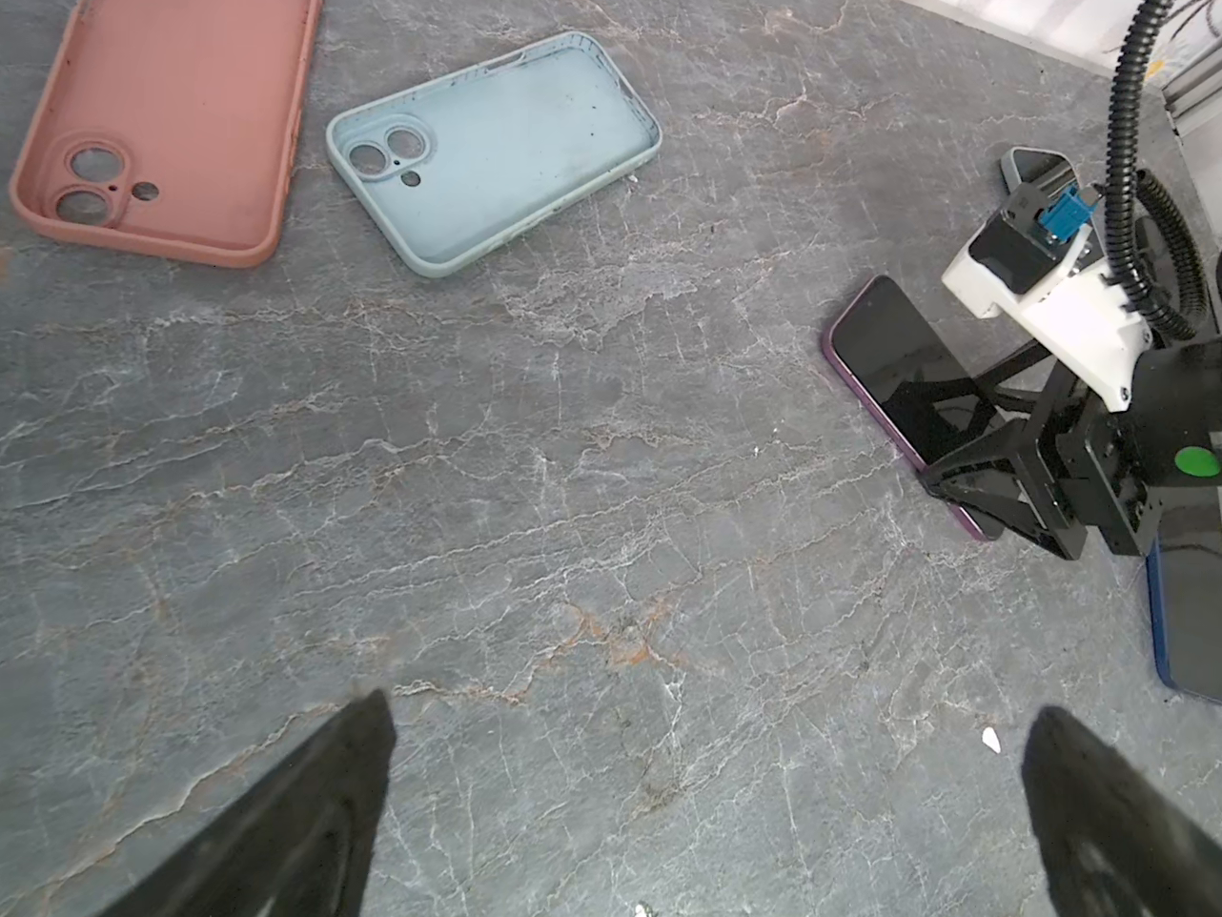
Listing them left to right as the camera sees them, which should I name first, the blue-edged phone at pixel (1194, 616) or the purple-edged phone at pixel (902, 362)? the purple-edged phone
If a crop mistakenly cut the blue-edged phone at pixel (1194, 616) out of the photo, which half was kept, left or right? left
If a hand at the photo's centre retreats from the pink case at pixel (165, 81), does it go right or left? right
